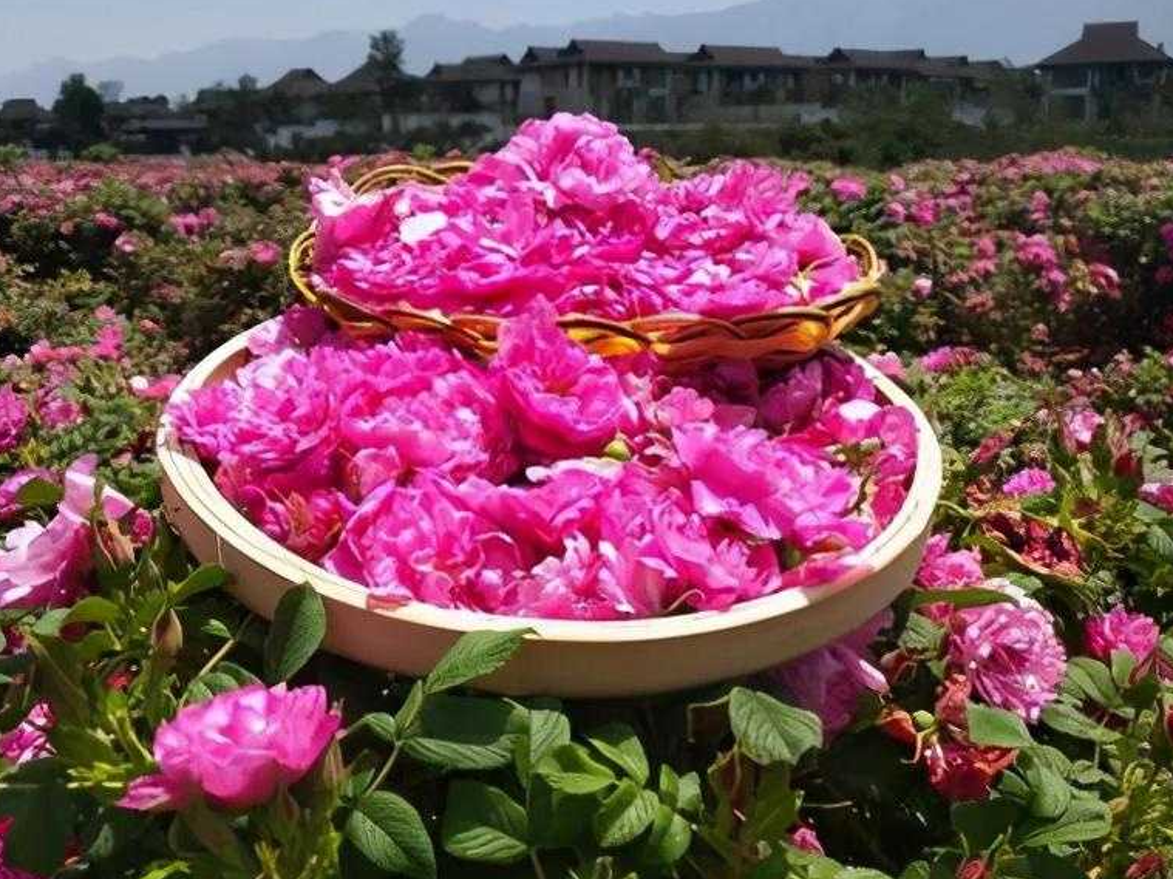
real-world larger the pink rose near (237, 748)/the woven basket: The woven basket
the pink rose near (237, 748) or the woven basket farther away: The woven basket
